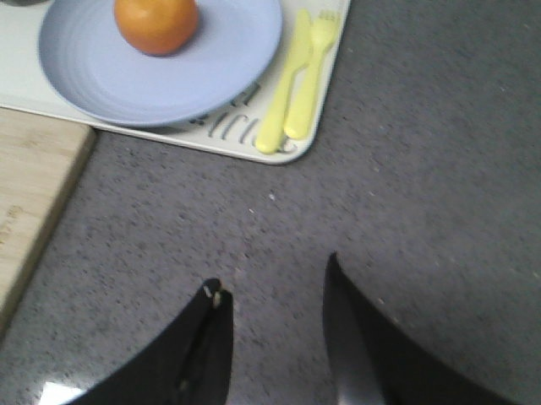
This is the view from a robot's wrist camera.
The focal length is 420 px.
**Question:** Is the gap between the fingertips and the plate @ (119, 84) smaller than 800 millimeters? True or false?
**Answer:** True

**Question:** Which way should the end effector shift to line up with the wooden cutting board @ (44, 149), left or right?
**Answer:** The answer is left.

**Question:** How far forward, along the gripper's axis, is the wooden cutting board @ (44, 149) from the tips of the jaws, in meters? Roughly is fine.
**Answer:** 0.25 meters along the approach axis.

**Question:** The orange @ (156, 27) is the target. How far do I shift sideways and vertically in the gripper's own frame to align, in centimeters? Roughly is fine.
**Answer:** The gripper should go 10 centimeters left and 8 centimeters up.

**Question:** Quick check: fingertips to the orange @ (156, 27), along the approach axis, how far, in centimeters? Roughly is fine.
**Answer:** I'd say 30 centimeters.

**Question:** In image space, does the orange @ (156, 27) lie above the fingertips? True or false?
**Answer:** True.

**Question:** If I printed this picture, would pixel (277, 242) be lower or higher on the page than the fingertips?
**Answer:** In the picture, pixel (277, 242) appears higher than the fingertips.

